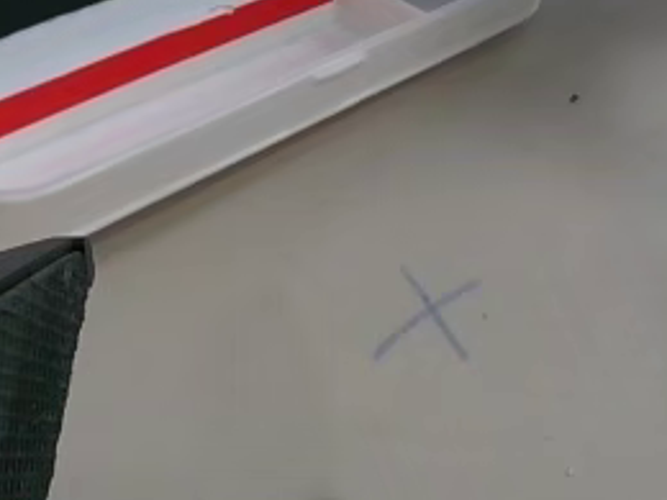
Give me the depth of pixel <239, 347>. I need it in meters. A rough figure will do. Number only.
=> 0.20
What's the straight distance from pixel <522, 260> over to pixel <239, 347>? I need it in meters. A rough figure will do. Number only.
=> 0.07
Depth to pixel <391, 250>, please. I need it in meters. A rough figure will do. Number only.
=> 0.22
